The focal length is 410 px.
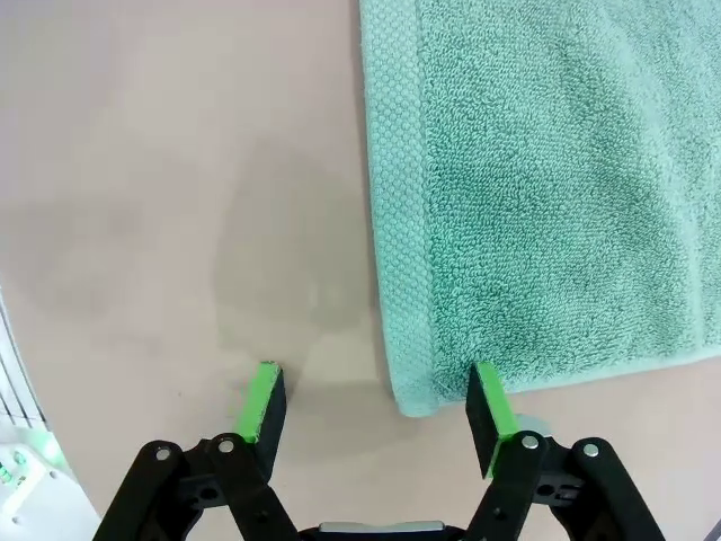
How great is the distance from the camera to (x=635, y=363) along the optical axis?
159 millimetres

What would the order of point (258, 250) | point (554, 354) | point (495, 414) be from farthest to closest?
1. point (554, 354)
2. point (258, 250)
3. point (495, 414)

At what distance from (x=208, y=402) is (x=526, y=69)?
169mm

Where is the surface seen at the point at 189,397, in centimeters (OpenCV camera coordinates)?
(-6.9, 4.7, 14.8)

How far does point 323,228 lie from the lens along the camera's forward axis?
12.9 cm

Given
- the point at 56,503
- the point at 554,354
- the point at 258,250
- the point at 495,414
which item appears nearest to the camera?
the point at 495,414

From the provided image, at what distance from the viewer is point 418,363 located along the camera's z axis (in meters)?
0.148

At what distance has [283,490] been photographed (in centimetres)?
17.0

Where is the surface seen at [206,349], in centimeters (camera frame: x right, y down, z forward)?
(-5.8, 2.6, 14.1)

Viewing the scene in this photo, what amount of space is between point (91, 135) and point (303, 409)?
0.128 m

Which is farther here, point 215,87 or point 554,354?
point 554,354

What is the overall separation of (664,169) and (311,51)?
14.0 centimetres

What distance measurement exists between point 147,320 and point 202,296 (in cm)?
2.6

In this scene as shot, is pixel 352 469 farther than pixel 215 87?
Yes

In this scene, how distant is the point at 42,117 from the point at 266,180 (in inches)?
3.60

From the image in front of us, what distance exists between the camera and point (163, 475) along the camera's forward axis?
0.083m

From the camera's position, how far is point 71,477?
322 mm

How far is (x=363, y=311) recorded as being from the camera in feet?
0.460

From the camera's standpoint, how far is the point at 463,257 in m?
0.135

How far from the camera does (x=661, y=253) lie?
14.1 centimetres

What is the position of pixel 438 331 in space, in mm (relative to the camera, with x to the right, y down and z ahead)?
(27, 19, 144)

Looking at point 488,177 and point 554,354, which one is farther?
point 554,354

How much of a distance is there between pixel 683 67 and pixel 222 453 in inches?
8.47
